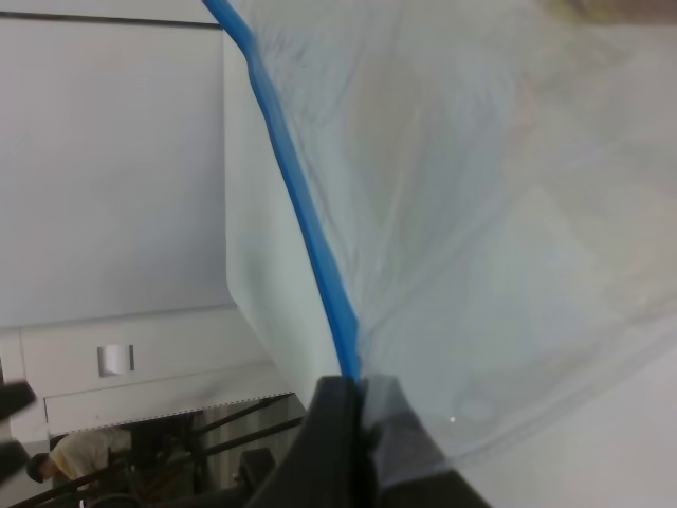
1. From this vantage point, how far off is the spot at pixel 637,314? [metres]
0.256
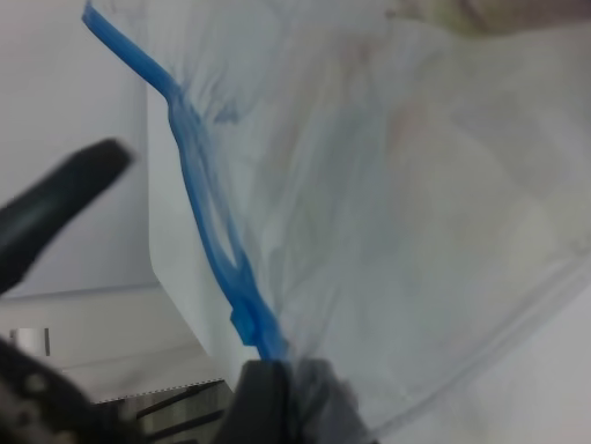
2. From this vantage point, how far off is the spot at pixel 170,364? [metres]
1.524
